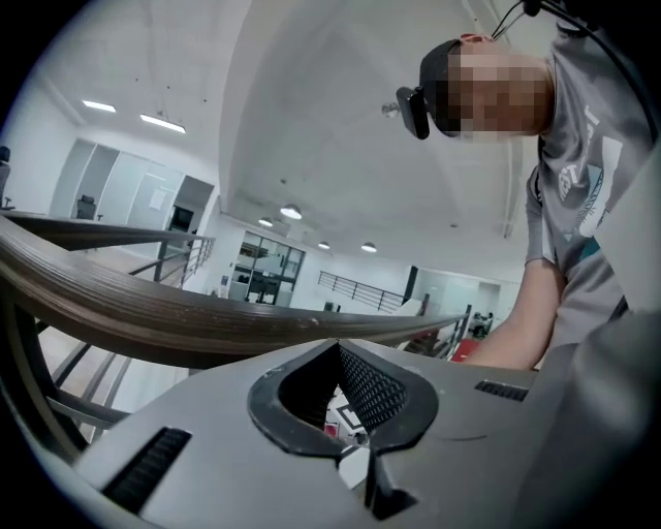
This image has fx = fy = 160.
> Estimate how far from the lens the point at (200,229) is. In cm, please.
327.0 cm
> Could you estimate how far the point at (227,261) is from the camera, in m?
6.272 m
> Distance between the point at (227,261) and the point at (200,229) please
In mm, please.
3432 mm
